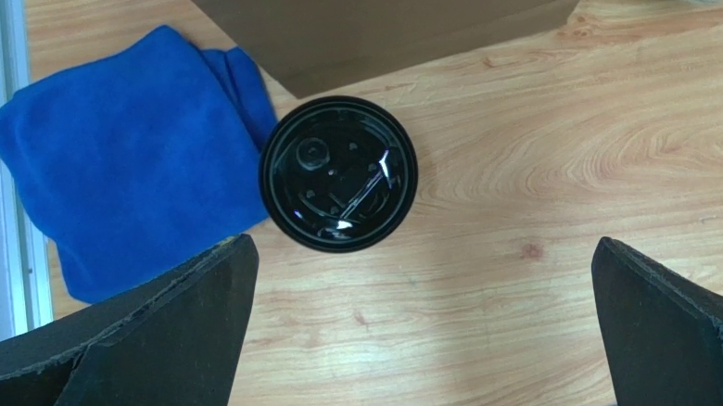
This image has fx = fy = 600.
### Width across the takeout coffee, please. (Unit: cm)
Something like 8.9 cm.

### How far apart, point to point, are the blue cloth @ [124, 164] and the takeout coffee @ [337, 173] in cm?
Close to 16.0 cm.

